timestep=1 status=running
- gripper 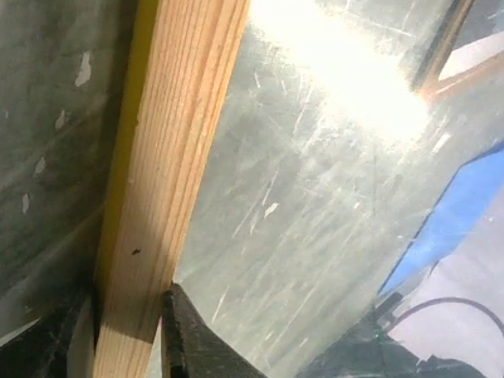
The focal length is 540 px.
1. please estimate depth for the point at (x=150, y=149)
4.4 inches, roughly.
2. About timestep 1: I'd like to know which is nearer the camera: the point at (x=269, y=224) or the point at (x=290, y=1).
That would be the point at (x=290, y=1).
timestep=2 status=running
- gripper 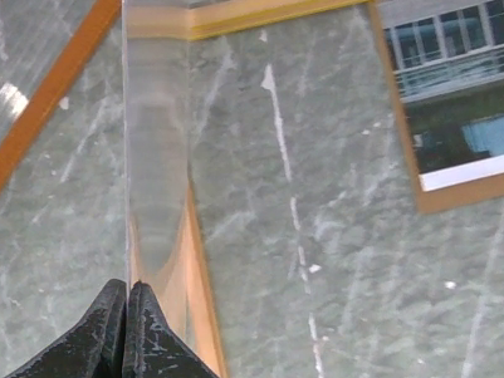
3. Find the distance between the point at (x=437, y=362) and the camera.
Estimated at 18.9 inches.
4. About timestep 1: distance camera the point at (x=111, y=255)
Estimated at 4.9 inches.
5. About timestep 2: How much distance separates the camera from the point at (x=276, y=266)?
It's 18.6 inches away.
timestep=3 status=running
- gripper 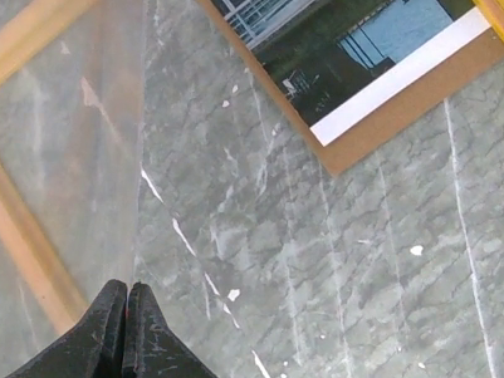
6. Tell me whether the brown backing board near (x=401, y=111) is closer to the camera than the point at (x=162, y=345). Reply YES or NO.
NO
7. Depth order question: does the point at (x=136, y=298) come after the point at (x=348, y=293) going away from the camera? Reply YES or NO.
NO
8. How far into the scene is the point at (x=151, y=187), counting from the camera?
About 14.0 inches.
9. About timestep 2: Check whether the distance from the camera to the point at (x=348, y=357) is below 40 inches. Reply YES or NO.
YES
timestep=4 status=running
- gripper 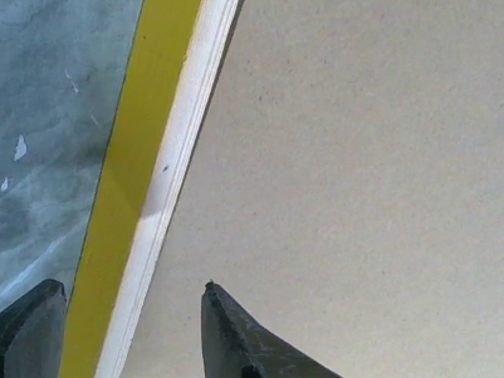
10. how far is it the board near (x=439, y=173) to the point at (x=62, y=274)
Roughly 6.1 inches.
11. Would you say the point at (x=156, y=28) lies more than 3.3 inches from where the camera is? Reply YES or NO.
YES
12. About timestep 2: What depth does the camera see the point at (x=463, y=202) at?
19.0 inches from the camera.
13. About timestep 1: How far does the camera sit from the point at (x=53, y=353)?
That's 3.4 inches.
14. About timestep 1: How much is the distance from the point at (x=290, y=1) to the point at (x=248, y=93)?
About 1.0 inches.
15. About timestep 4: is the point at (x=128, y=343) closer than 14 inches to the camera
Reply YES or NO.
YES
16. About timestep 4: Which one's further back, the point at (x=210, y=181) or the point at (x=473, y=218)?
I think the point at (x=473, y=218).
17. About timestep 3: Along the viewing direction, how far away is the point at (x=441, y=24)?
That's 13.2 inches.
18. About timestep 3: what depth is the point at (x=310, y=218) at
13.6 inches or so.
